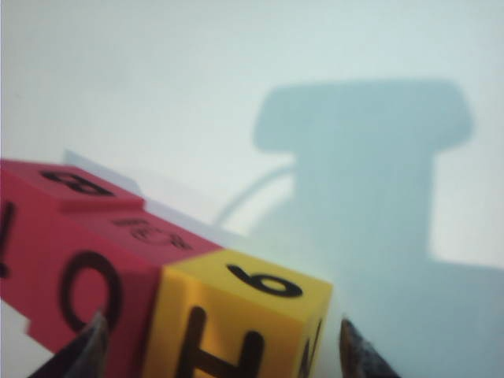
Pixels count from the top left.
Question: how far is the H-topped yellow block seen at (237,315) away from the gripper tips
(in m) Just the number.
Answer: 0.005

